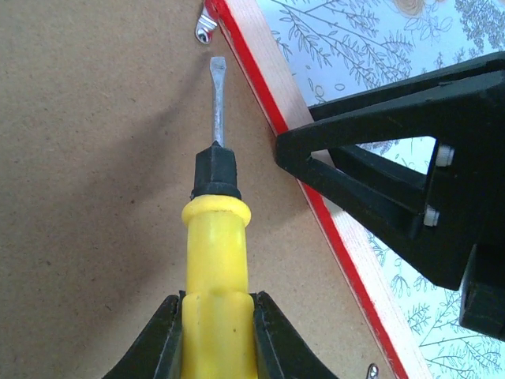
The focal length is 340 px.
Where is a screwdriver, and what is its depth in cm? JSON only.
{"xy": [217, 305], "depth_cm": 7.8}
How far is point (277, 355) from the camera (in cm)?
6.0
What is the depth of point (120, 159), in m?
0.120
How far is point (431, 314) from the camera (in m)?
0.209
